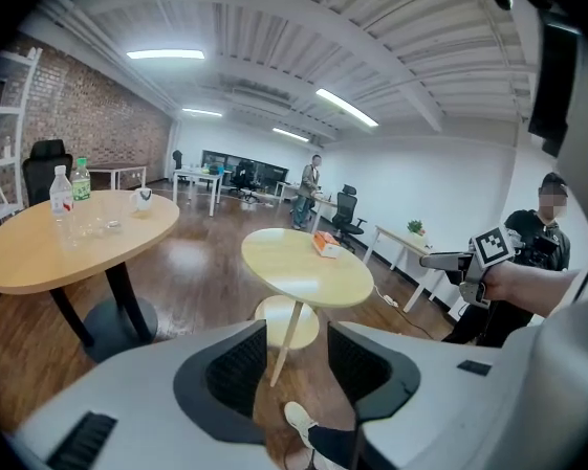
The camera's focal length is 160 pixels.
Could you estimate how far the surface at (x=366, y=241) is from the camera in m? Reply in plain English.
The surface at (x=366, y=241) appears at a camera distance of 3.48m.

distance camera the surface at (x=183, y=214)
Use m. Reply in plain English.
Along the camera's viewing axis, the surface at (x=183, y=214) is 2.55m out.

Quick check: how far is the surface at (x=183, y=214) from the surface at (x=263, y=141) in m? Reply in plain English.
The real-world distance between the surface at (x=183, y=214) and the surface at (x=263, y=141) is approximately 4.14m.

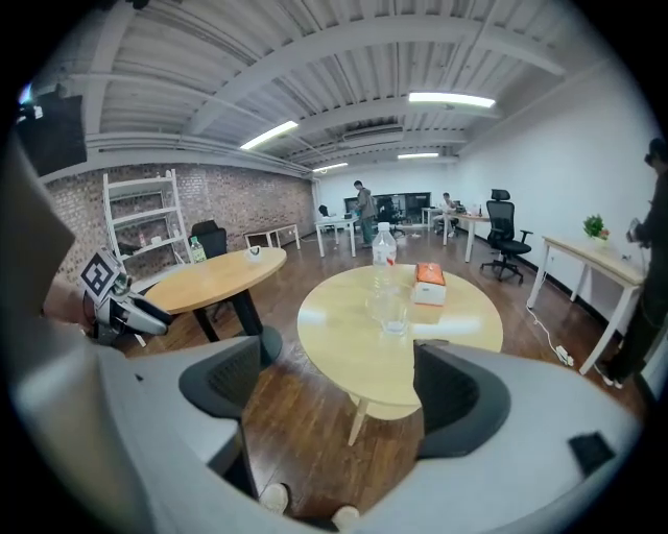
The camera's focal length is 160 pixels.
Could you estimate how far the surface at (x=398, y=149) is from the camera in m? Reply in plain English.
The surface at (x=398, y=149) appears at a camera distance of 4.68m.

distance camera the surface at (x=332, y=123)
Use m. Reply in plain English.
Along the camera's viewing axis, the surface at (x=332, y=123) is 2.43m out.

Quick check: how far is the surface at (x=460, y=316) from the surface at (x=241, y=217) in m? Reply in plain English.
The real-world distance between the surface at (x=460, y=316) and the surface at (x=241, y=217) is approximately 4.11m.

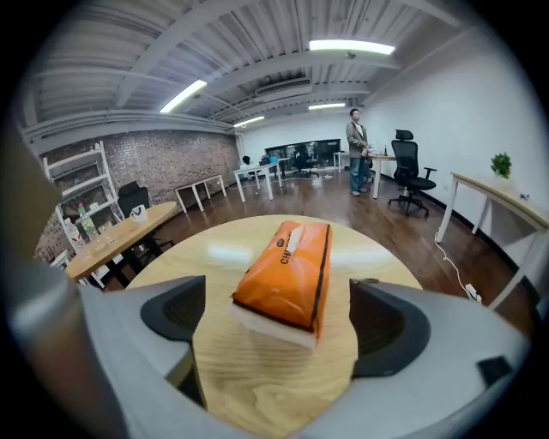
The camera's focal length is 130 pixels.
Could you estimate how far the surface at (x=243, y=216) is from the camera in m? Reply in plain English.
The surface at (x=243, y=216) appears at a camera distance of 2.28m.

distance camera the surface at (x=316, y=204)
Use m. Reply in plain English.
Along the camera's viewing axis, the surface at (x=316, y=204) is 2.21m out.

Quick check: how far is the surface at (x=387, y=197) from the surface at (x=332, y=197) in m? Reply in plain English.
The real-world distance between the surface at (x=387, y=197) and the surface at (x=332, y=197) is approximately 1.06m.

